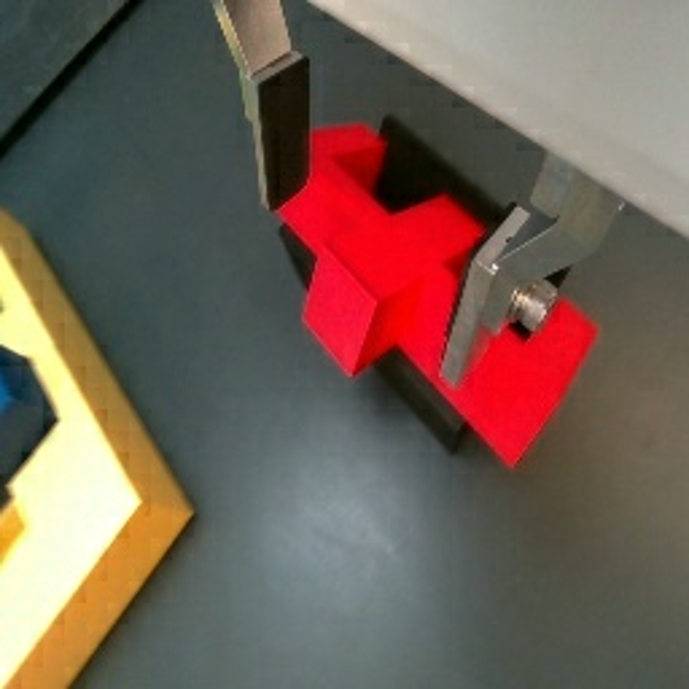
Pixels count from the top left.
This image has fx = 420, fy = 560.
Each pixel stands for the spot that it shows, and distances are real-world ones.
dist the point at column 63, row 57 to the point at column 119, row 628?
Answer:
That's roughly 34.7 centimeters.
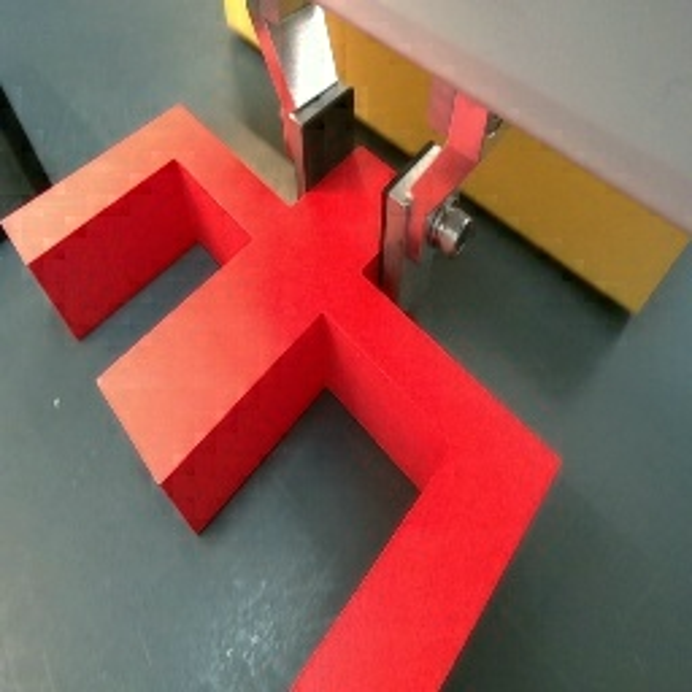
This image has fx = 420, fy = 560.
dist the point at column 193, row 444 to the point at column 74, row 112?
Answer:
That's roughly 17.3 centimeters.
